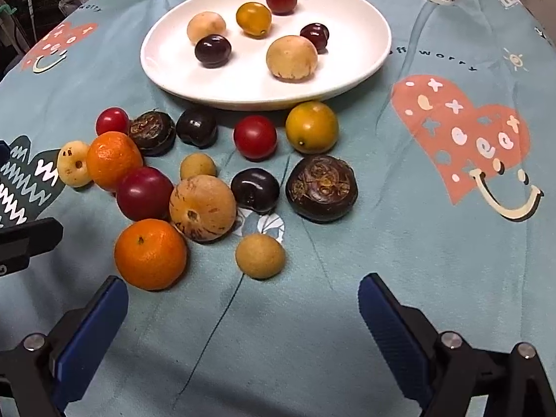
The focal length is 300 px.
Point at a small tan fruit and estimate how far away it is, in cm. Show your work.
Pixel: (260, 255)
Edges: (238, 245), (283, 268)
Span in pixels = sqrt((283 - 238)**2 + (268 - 245)**2) = 51 px
True span ~ 2.9 cm
Distance from the camera = focal length * true span / span in pixels = 300 * 2.9 / 51 = 17.1 cm
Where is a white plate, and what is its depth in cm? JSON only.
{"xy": [359, 46], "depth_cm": 26.6}
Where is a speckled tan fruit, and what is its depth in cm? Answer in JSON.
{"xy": [292, 57], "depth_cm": 23.2}
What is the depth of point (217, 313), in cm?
17.1
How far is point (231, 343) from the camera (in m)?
0.161
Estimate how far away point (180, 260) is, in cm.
17.3
